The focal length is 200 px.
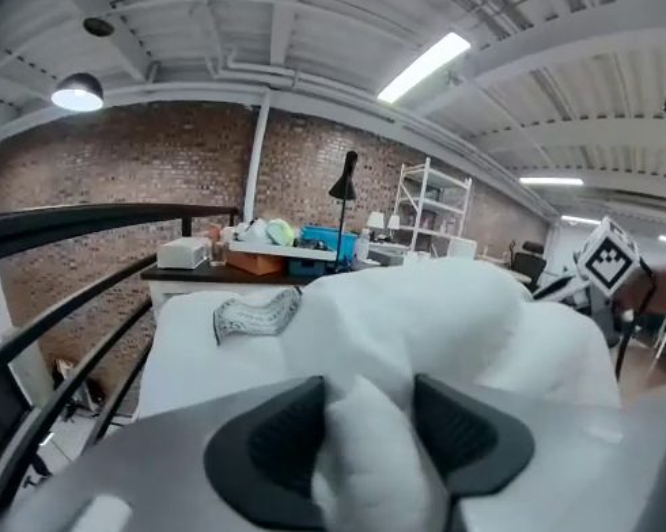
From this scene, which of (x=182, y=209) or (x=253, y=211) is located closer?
(x=182, y=209)

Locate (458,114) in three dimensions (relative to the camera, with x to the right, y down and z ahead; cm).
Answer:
(186.2, -242.2, 245.1)

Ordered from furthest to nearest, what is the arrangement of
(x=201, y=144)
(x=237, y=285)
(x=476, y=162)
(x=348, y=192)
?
(x=476, y=162)
(x=201, y=144)
(x=348, y=192)
(x=237, y=285)

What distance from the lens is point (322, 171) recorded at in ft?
9.19

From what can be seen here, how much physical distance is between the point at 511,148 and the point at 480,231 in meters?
1.88

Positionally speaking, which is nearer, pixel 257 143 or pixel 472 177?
pixel 257 143

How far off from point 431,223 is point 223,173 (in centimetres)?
337.5

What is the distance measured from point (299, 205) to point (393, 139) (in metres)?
1.81

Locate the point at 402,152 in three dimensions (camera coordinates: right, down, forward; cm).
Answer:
(108.3, -186.1, 299.1)

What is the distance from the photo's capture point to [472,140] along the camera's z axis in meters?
3.00

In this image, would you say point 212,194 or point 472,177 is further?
point 472,177

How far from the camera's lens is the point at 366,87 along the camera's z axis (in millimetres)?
2397

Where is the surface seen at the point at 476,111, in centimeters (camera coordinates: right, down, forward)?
(202.9, -236.2, 221.9)

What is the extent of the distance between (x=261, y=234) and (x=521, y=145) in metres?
3.85

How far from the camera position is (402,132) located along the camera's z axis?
9.455ft

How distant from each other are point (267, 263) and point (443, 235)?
2.82 meters

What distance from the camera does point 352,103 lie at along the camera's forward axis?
238.2 cm

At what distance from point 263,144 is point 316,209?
1143 mm

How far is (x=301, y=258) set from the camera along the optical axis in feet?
2.52

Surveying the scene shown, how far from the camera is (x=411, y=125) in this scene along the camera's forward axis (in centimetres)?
268.5

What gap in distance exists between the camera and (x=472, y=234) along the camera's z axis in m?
3.70

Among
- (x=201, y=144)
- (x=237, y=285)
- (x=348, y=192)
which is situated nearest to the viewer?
(x=237, y=285)

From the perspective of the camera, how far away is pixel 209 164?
243.4 centimetres
